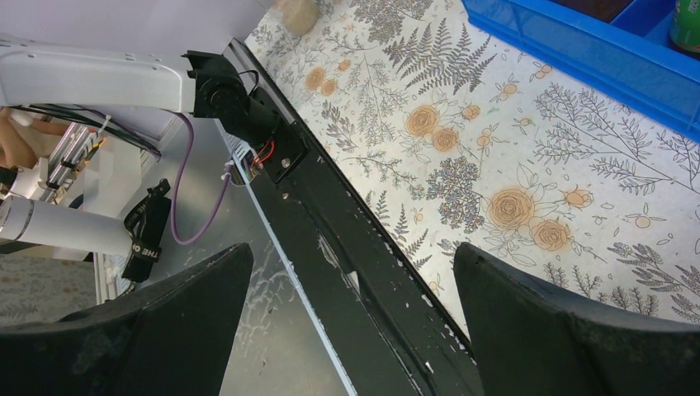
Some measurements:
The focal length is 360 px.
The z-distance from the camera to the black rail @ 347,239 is 42.4 cm.
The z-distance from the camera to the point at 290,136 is 52.8 cm.
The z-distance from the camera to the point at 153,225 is 64.5 cm.
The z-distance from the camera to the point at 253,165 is 56.9 cm.
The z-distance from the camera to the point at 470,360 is 31.2 cm.
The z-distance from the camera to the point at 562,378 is 7.0 cm.
